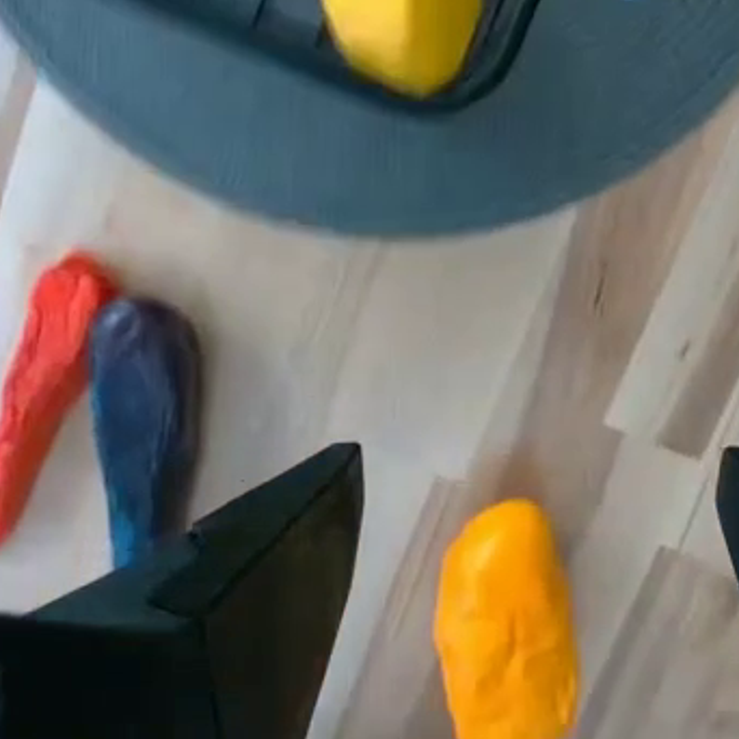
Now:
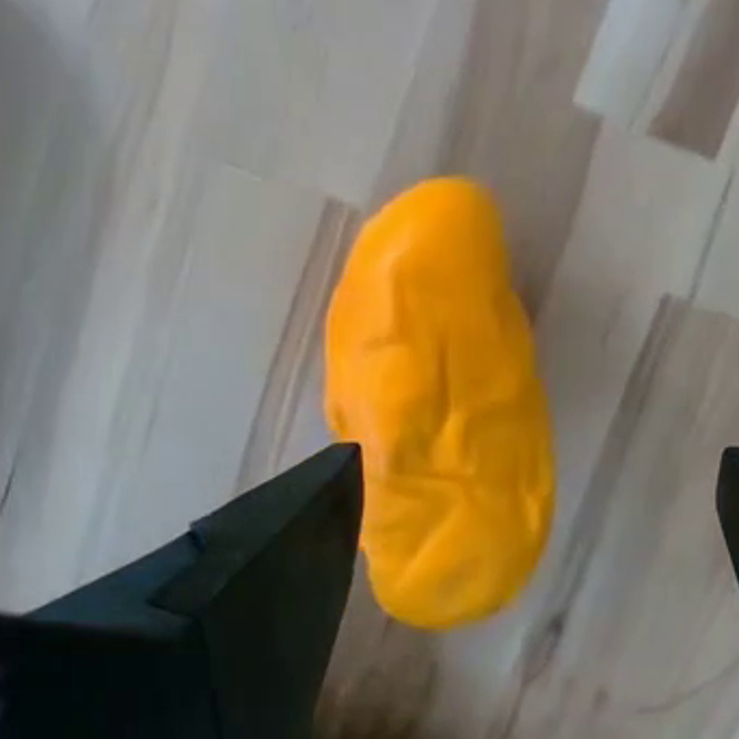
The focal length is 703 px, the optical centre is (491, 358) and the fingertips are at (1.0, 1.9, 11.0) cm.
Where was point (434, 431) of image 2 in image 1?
[505, 666]
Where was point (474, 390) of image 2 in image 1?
[530, 642]
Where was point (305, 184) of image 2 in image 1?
[422, 466]
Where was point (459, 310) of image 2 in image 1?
[523, 598]
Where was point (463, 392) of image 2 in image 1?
[524, 644]
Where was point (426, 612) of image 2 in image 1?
out of view
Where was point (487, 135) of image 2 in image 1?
[545, 440]
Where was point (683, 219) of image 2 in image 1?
[677, 497]
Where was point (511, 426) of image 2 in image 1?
[552, 663]
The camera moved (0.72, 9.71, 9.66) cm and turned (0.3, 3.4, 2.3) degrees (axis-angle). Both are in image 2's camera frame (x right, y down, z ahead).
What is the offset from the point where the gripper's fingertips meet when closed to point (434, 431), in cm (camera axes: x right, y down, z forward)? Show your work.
Match in image 1: (505, 666)
Lens distortion: small
Without the rotation = (505, 666) rotated by (-0.3, -3.4, -2.3) degrees = (476, 670)
Shift in y = 670 − 431 = 239 px
Pixels from centre = 670 − 358 = 312 px
Depth = (focal length × move down − pixels from centre × move ahead) ÷ shift = (703 × 9.71 − 312 × 9.66) ÷ 239 = (6826.13 − 3013.92) ÷ 239 = 3812.21 ÷ 239 = 16.0 cm
Right of the camera = (x − centre x) × depth ÷ focal length = (434 − 491) × 16.0 ÷ 703 = -1.3 cm
Down from the camera = (y − centre y) × depth ÷ focal length = (431 − 358) × 16.0 ÷ 703 = 1.7 cm
From the fingertips = (right, down, depth) − fingertips = (-1.3, 1.7, 16.0) − (1.0, 1.9, 11.0) = (-2.3, -0.2, 5.0) cm
Would closing now pinch that exact spot? no
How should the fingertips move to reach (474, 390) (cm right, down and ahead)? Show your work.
Match in image 1: (530, 642)
Lens distortion: small
Without the rotation = (530, 642) rotated by (-0.3, -3.4, -2.3) degrees = (500, 645)
Shift in y = 645 − 390 = 255 px
Pixels from centre = 645 − 358 = 287 px
Depth = (focal length × move down − pixels from centre × move ahead) ÷ shift = (703 × 9.71 − 287 × 9.66) ÷ 255 = (6826.13 − 2772.42) ÷ 255 = 4053.71 ÷ 255 = 15.9 cm
Right of the camera = (x − centre x) × depth ÷ focal length = (474 − 491) × 15.9 ÷ 703 = -0.4 cm
Down from the camera = (y − centre y) × depth ÷ focal length = (390 − 358) × 15.9 ÷ 703 = 0.7 cm
From the fingertips = (right, down, depth) − fingertips = (-0.4, 0.7, 15.9) − (1.0, 1.9, 11.0) = (-1.4, -1.2, 4.9) cm
Would closing now pinch that exact spot? no
